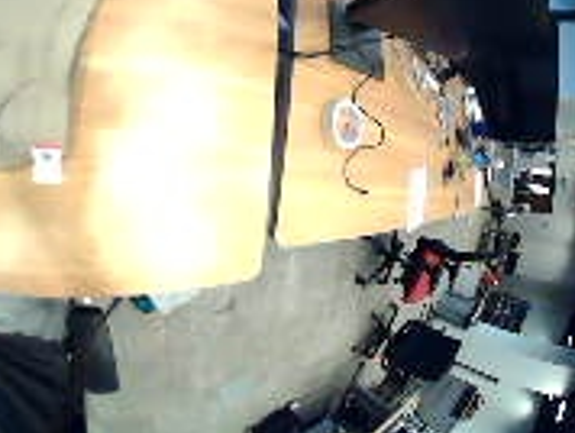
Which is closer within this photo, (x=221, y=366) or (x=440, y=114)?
(x=440, y=114)

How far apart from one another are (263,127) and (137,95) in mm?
190

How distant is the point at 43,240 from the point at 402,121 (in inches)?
32.63

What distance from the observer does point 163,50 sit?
24.8 centimetres

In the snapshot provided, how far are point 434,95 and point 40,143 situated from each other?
3.543 ft

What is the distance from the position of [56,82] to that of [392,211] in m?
0.757

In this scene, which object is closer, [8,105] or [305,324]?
[8,105]

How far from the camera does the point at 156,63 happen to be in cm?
24.7

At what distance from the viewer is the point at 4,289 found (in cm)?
18.0

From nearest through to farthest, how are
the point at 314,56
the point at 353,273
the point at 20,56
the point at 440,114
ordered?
the point at 20,56, the point at 314,56, the point at 440,114, the point at 353,273

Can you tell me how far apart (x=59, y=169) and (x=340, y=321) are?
1936 mm

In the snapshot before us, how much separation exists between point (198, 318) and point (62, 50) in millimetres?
1209

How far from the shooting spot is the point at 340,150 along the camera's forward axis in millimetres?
521

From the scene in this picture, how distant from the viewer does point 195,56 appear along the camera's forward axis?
0.910 feet

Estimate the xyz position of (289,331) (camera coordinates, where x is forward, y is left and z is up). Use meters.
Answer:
(1.517, -0.034, -0.707)

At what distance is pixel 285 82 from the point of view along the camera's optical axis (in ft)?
1.412

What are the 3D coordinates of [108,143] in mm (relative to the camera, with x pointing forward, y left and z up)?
(234, 208, 82)

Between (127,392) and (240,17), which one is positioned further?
(127,392)

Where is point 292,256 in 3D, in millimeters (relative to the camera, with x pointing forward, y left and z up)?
(1410, -31, -224)

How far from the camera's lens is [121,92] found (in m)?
0.229

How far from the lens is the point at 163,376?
107.8cm

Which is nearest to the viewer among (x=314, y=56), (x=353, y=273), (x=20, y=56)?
(x=20, y=56)

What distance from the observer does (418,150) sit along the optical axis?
29.38 inches
